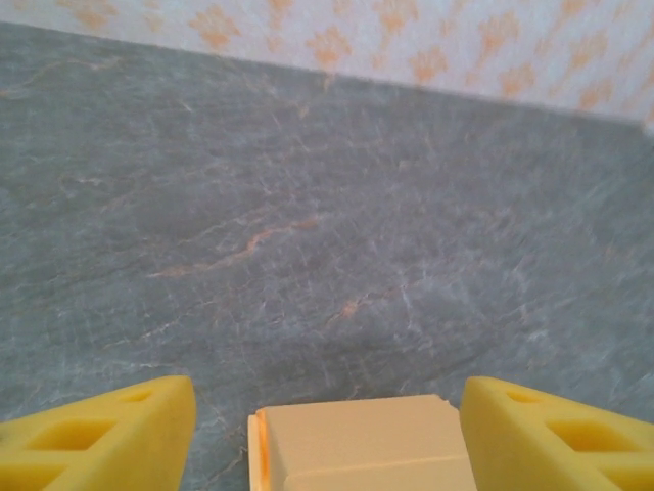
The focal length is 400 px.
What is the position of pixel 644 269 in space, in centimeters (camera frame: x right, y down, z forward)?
(40.9, 2.9, 50.6)

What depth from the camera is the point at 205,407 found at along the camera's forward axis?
0.315 meters

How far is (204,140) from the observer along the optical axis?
1.457 feet

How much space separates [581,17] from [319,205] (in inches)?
16.72

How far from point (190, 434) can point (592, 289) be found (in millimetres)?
512

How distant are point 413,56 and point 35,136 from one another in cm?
45.9

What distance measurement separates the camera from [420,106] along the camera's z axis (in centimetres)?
56.0

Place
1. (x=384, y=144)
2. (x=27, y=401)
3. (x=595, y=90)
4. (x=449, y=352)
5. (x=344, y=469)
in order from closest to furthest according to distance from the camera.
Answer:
(x=344, y=469), (x=27, y=401), (x=449, y=352), (x=384, y=144), (x=595, y=90)

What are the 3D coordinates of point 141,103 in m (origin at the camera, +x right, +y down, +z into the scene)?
(-0.203, -0.160, 0.449)

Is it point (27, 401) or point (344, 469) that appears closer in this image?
point (344, 469)

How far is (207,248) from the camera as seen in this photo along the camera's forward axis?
382 mm

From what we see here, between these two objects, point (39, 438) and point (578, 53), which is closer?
point (39, 438)

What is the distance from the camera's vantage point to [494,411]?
0.077 m

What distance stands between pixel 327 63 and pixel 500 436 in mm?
546

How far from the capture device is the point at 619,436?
0.213 feet

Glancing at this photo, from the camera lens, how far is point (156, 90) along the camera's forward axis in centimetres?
46.4

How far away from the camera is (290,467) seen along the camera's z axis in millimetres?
210
